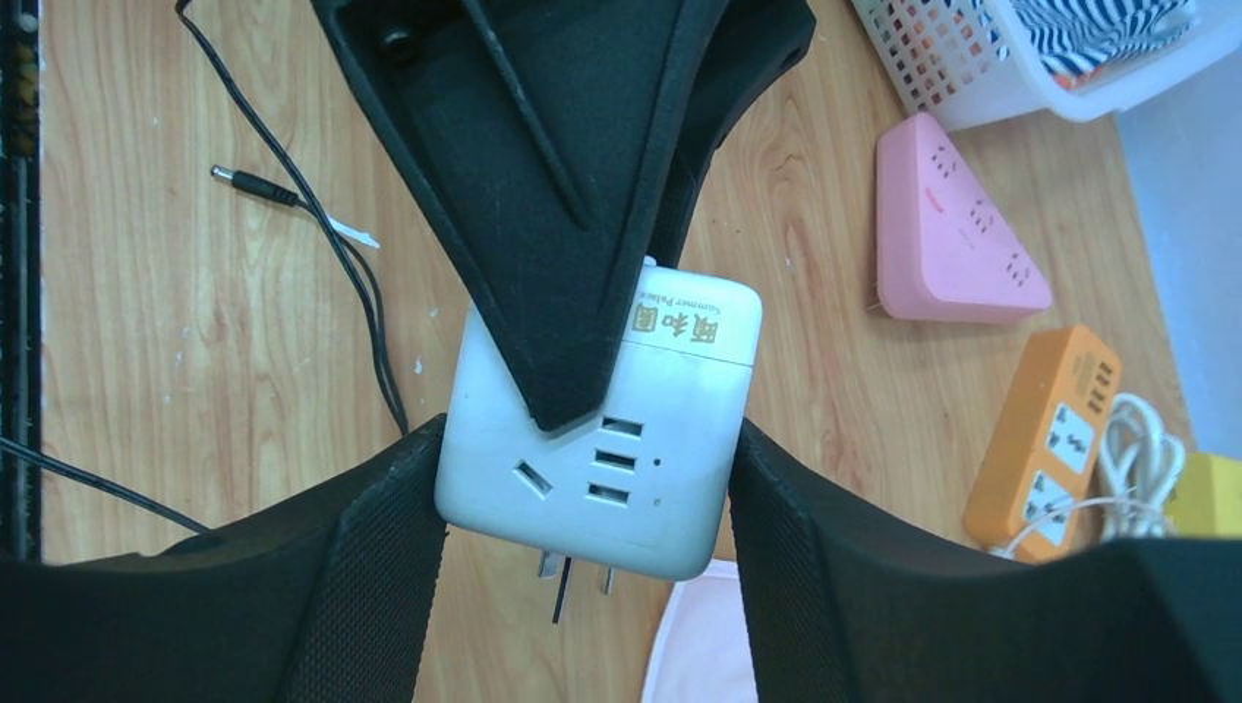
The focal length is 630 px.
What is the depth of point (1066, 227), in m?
0.471
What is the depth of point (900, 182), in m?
0.379
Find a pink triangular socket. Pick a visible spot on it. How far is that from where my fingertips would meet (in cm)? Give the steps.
Where the fingertips would meet: at (590, 431), depth ≈ 14.9 cm
Pink triangular socket: at (954, 220), depth ≈ 37.3 cm
Forward = object depth - fingertip depth = 37.3 - 14.9 = 22.4 cm
Right of the fingertips ≈ 20.8 cm
Down from the fingertips ≈ -9.6 cm
Total distance = √(forward² + right² + down²) = √(22.4² + 20.8² + (-9.6)²) = 32.0 cm
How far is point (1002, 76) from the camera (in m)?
0.341
